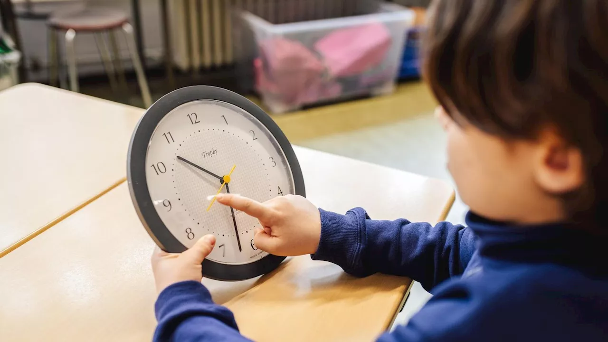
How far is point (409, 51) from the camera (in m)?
3.15
